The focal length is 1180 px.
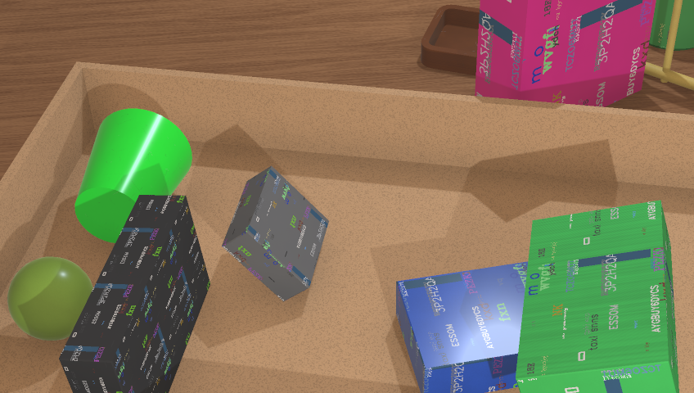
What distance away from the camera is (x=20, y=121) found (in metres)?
1.138

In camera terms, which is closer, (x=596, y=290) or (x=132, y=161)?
(x=596, y=290)

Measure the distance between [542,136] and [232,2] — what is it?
1.418ft

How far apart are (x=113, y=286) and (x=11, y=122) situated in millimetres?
377

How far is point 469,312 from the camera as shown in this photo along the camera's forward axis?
0.874 meters

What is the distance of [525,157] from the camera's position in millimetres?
1045

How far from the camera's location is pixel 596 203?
1022 mm

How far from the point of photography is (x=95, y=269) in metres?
0.972

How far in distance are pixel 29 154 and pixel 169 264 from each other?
0.194 meters

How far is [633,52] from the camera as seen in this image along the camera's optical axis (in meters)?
1.112

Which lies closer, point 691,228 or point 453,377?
point 453,377

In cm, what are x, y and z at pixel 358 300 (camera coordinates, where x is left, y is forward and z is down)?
(-0.9, 93.9, 8.2)

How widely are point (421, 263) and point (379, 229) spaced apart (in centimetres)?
5.4

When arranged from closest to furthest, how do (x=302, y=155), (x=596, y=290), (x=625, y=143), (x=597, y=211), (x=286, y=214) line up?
1. (x=596, y=290)
2. (x=597, y=211)
3. (x=286, y=214)
4. (x=625, y=143)
5. (x=302, y=155)

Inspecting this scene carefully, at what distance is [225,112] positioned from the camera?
1.075 metres

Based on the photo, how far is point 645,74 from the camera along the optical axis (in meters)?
1.175

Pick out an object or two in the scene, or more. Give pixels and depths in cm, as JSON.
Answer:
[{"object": "cup", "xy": [129, 169], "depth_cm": 95.5}]

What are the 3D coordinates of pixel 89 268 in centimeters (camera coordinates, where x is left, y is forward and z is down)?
(21.2, 97.4, 5.9)
